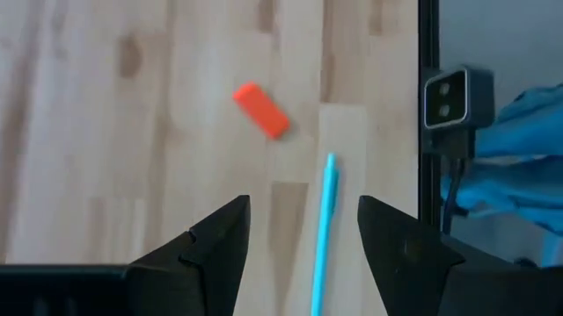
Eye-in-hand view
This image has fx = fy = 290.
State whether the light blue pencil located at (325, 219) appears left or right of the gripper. Easy: right.
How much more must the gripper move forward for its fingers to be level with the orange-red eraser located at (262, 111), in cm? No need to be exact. 14 centimetres in the pointing direction.
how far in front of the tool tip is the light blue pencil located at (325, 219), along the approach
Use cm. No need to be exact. Around 11 centimetres to go.
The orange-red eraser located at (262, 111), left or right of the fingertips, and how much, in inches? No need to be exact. Just about 1 inch to the left.
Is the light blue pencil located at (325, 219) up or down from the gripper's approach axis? Go down.
